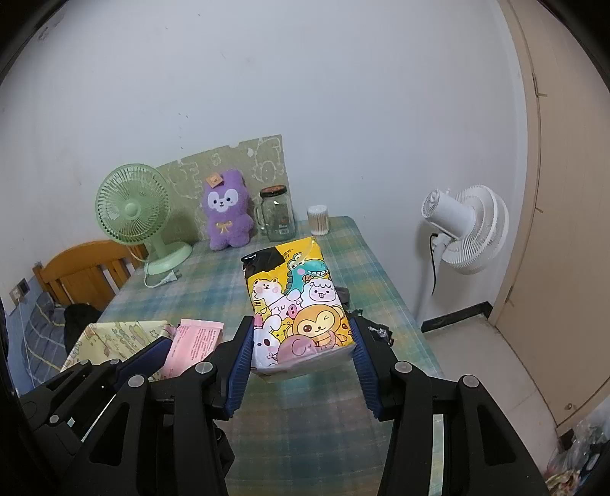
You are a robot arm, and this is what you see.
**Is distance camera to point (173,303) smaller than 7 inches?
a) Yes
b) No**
b) No

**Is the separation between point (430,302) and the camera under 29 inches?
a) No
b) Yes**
a) No

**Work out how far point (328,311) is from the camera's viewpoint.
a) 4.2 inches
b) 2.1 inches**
a) 4.2 inches

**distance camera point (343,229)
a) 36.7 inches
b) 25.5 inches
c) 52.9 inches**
b) 25.5 inches

